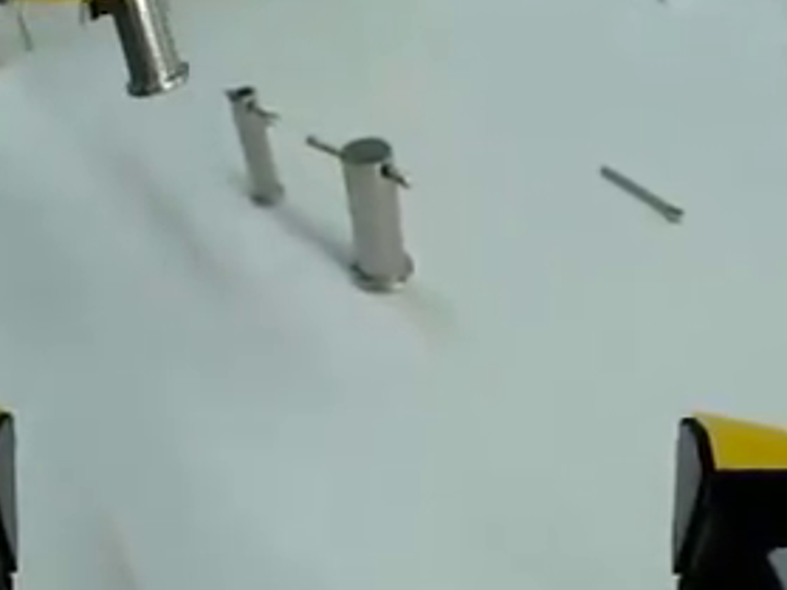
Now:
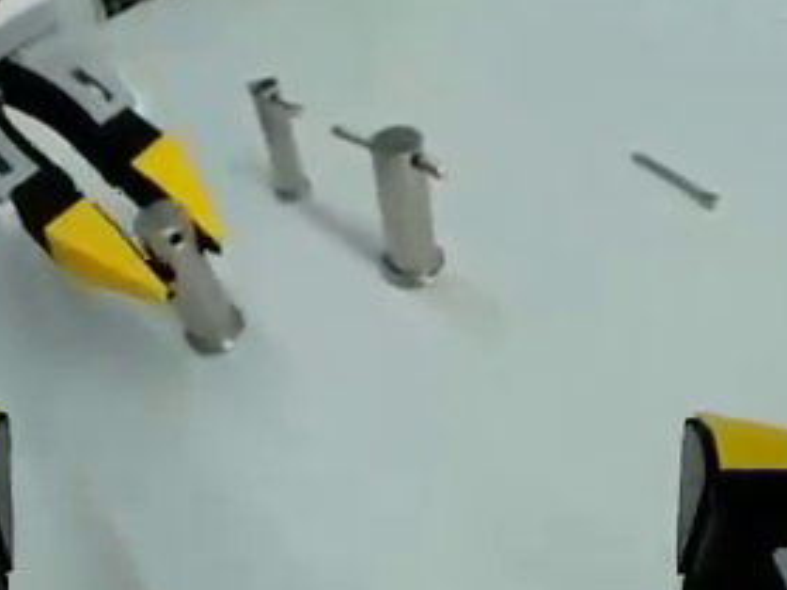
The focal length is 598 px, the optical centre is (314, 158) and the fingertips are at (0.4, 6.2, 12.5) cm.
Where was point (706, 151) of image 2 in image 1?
[678, 168]
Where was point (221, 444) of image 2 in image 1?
[203, 443]
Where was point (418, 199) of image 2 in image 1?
[388, 207]
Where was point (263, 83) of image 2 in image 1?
[241, 91]
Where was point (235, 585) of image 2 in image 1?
[213, 578]
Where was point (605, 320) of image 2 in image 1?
[569, 329]
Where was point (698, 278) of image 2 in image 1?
[663, 290]
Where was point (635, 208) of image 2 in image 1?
[602, 221]
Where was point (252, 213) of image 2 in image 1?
[228, 216]
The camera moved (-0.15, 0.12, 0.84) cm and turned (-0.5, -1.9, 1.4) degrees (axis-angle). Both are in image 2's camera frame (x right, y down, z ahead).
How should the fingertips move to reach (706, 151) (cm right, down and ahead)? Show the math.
In image 1: (678, 168)
Lens distortion: too large to triangulate
Estimated depth ≈ 25.9 cm
Right of the camera ≈ 20.0 cm
Down from the camera ≈ -0.4 cm
Offset = (right, down, depth) − fingertips = (20.0, -0.4, 25.9) − (0.4, 6.2, 12.5) = (19.6, -6.6, 13.4) cm
Would closing now pinch that exact spot? no
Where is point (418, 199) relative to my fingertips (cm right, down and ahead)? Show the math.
In image 1: (388, 207)
Lens distortion: small
Corrected for the turn = (388, 207) rotated by (0.5, 1.9, -1.4) degrees = (409, 200)
Shift in x = 409 − 418 = -9 px, too small to triangulate
Estimated depth ≈ 21.5 cm
Right of the camera = (x − centre x) × depth ÷ focal length = (418 − 314) × 21.5 ÷ 598 = 3.7 cm
Down from the camera = (y − centre y) × depth ÷ focal length = (199 − 158) × 21.5 ÷ 598 = 1.5 cm
Offset = (right, down, depth) − fingertips = (3.7, 1.5, 21.5) − (0.4, 6.2, 12.5) = (3.3, -4.7, 9.0) cm
Would closing now pinch that exact spot? no
